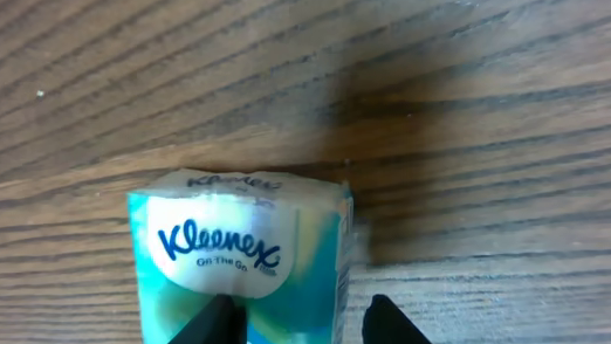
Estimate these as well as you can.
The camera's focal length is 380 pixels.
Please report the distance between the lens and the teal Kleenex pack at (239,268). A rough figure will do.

about 3in

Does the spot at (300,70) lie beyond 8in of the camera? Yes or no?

no

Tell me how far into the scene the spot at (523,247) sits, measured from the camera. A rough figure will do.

about 4in

